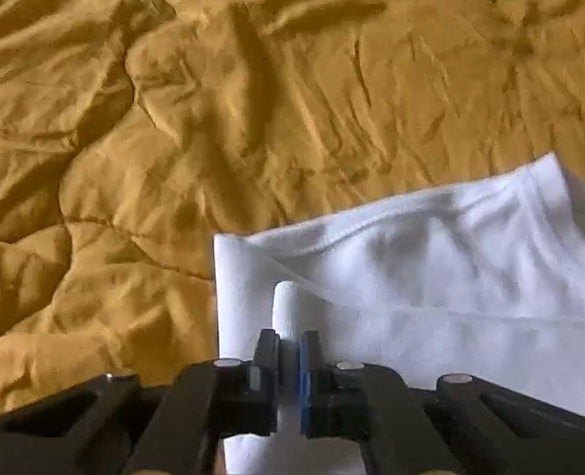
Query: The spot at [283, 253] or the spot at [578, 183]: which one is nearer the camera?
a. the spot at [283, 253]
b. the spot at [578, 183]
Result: a
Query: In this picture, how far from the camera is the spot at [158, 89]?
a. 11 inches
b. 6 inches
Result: a
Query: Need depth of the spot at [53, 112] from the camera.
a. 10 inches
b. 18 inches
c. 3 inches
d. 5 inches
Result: a
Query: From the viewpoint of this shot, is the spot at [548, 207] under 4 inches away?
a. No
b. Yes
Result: a
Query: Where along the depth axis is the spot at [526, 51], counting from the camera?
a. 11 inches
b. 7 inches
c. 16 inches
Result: c
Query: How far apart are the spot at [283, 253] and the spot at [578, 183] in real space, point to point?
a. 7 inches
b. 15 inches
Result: a
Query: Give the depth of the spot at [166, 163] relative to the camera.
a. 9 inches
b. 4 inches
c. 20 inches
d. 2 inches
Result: a
